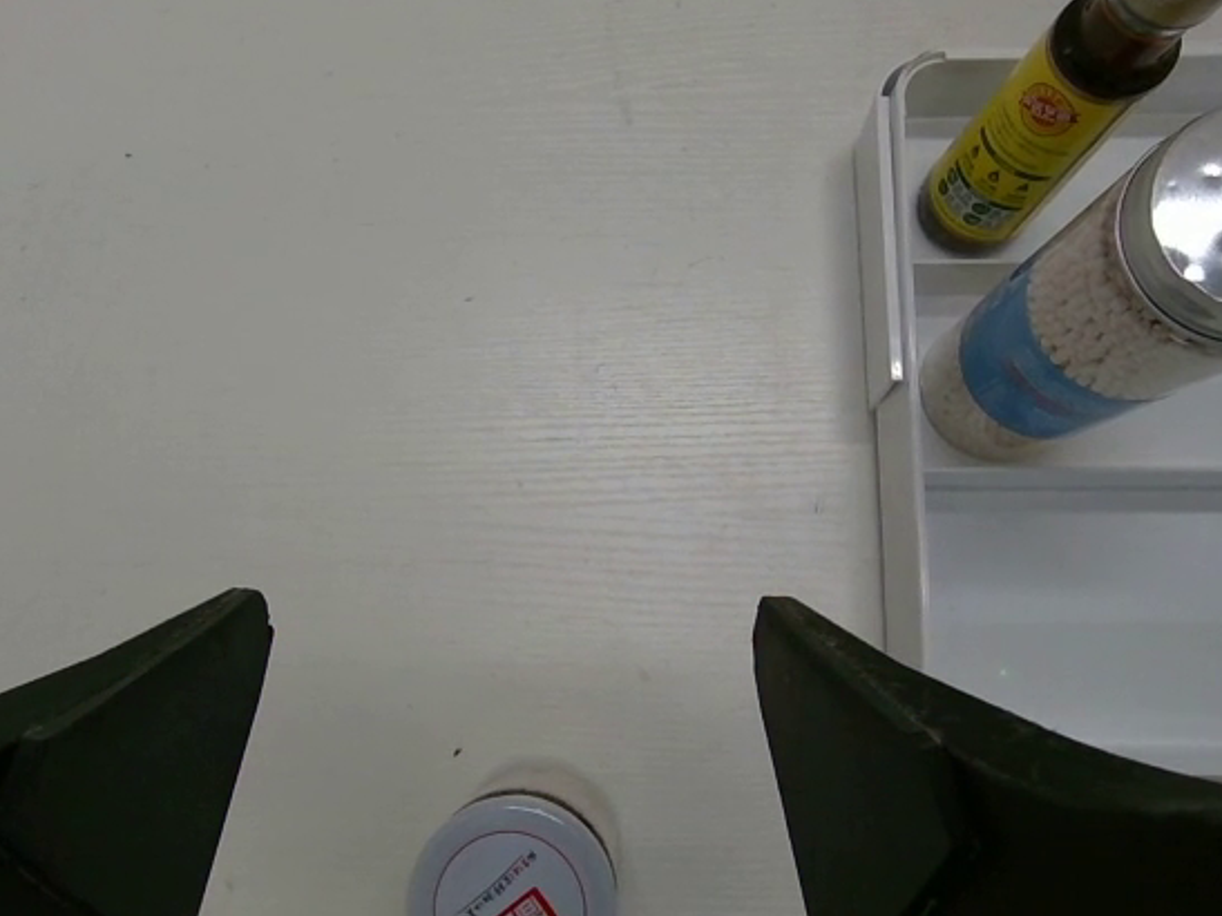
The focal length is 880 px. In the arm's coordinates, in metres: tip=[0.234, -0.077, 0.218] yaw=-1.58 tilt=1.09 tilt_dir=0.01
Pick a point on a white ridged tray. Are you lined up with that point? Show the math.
White ridged tray: at (1086, 586)
Where the gripper would land if it went straight down: (548, 661)
Error right in the picture ~ 0.211 m
Error up in the picture ~ 0.028 m
Picture right, in the arm's axes = (cos(yaw), sin(yaw)) = (cos(-1.58), sin(-1.58)) = (-0.009, -1.000)
Picture up, in the arm's axes = (-sin(yaw), cos(yaw)) = (1.000, -0.009)
Move = error right * picture right + error up * picture up = 0.211 * (-0.009, -1.000) + 0.028 * (1.000, -0.009) = (0.026, -0.211) m
Goal = tip + move = (0.234, -0.077) + (0.026, -0.211) = (0.260, -0.288) m
Distance to move = sqrt(0.026**2 + (-0.211)**2) = 0.213 m
Lined up (within 0.02 m)? 0.213 >= 0.02, so no
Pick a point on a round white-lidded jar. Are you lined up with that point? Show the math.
Round white-lidded jar: at (512, 903)
Where the gripper would land if it went straight down: (548, 661)
Error right in the picture ~ -0.006 m
Error up in the picture ~ -0.072 m
Picture right, in the arm's axes = (cos(yaw), sin(yaw)) = (cos(-1.58), sin(-1.58)) = (-0.009, -1.000)
Picture up, in the arm's axes = (-sin(yaw), cos(yaw)) = (1.000, -0.009)
Move = error right * picture right + error up * picture up = -0.006 * (-0.009, -1.000) + (-0.072) * (1.000, -0.009) = (-0.072, 0.007) m
Goal = tip + move = (0.234, -0.077) + (-0.072, 0.007) = (0.162, -0.070) m
Distance to move = sqrt((-0.072)**2 + 0.007**2) = 0.072 m
Lined up (within 0.02 m)? 0.072 >= 0.02, so no
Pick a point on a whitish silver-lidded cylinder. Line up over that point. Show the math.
Whitish silver-lidded cylinder: at (1142, 300)
Where the gripper would land if it went straight down: (548, 661)
Error right in the picture ~ 0.153 m
Error up in the picture ~ 0.082 m
Picture right, in the arm's axes = (cos(yaw), sin(yaw)) = (cos(-1.58), sin(-1.58)) = (-0.009, -1.000)
Picture up, in the arm's axes = (-sin(yaw), cos(yaw)) = (1.000, -0.009)
Move = error right * picture right + error up * picture up = 0.153 * (-0.009, -1.000) + 0.082 * (1.000, -0.009) = (0.081, -0.154) m
Goal = tip + move = (0.234, -0.077) + (0.081, -0.154) = (0.315, -0.231) m
Distance to move = sqrt(0.081**2 + (-0.154)**2) = 0.174 m
Lined up before moving (within 0.02 m)? 0.174 >= 0.02, so no
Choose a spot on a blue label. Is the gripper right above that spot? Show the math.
Blue label: at (1017, 385)
Where the gripper would land if it went straight down: (548, 661)
Error right in the picture ~ 0.155 m
Error up in the picture ~ 0.084 m
Picture right, in the arm's axes = (cos(yaw), sin(yaw)) = (cos(-1.58), sin(-1.58)) = (-0.009, -1.000)
Picture up, in the arm's axes = (-sin(yaw), cos(yaw)) = (1.000, -0.009)
Move = error right * picture right + error up * picture up = 0.155 * (-0.009, -1.000) + 0.084 * (1.000, -0.009) = (0.083, -0.156) m
Goal = tip + move = (0.234, -0.077) + (0.083, -0.156) = (0.317, -0.233) m
Distance to move = sqrt(0.083**2 + (-0.156)**2) = 0.177 m
Lined up (within 0.02 m)? 0.177 >= 0.02, so no
